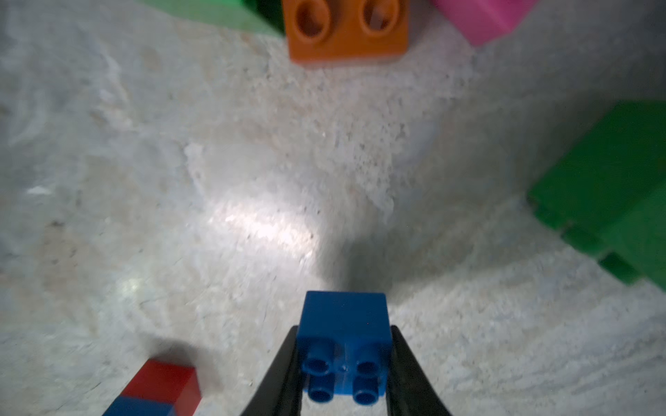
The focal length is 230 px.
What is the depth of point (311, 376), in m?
0.09
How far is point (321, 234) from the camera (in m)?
0.11
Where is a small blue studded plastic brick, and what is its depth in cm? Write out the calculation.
Location: (343, 338)
Edge pixels: (297, 346), (391, 349)
Size in pixels = sqrt((391 - 297)^2 + (349 - 346)^2) = 94 px
Actual size ≈ 3.2 cm
Depth = focal length * actual size / size in pixels = 230 * 3.2 / 94 = 7.8 cm
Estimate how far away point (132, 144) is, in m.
0.10
